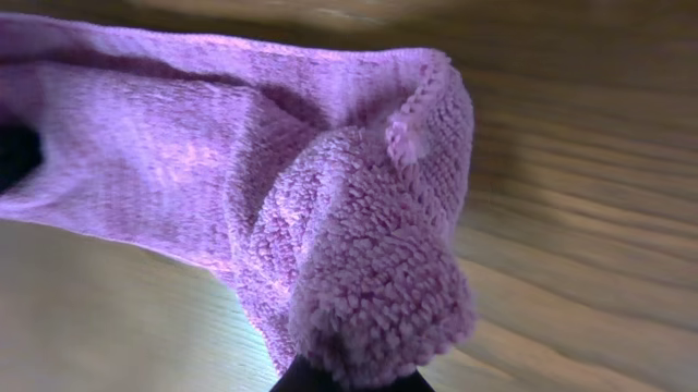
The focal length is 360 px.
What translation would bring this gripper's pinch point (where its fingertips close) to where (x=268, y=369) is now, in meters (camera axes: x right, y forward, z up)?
(-0.044, 0.106, -0.065)

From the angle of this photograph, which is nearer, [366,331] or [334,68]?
[366,331]

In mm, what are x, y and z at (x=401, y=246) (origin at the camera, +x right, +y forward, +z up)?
(13, 82, -12)

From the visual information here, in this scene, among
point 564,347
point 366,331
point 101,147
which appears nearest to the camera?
point 366,331

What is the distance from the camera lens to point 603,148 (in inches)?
4.91

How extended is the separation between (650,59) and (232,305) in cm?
20.9

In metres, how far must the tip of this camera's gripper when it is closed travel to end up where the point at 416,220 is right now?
0.034

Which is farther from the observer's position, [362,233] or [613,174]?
[613,174]

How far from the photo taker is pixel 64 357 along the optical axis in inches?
10.04

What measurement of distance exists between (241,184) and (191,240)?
0.048 m

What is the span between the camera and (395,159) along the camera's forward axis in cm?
9.8

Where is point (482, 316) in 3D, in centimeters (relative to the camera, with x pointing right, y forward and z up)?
(6.0, 15.5, -5.4)

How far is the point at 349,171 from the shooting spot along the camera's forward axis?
0.097 m

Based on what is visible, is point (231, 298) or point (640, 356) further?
point (231, 298)

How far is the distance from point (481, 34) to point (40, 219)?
23.9 centimetres

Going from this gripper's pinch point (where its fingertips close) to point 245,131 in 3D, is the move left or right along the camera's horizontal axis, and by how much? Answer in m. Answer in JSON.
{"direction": "left", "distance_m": 0.042}

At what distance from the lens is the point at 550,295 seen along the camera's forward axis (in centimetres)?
14.4

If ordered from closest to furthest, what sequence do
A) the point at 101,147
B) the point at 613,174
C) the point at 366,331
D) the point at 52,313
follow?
the point at 366,331, the point at 613,174, the point at 101,147, the point at 52,313

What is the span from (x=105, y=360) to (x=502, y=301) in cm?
26.0

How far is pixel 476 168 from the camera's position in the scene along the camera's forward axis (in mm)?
139

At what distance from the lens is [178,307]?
207 mm

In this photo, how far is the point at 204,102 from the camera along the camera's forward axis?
0.154 m

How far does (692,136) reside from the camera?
0.117m

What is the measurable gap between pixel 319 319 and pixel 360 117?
0.292ft

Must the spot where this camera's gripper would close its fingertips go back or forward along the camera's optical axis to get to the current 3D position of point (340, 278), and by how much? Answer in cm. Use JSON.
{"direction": "back", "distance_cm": 1.7}

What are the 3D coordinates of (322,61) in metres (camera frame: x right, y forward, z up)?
(-0.009, 0.138, 0.052)
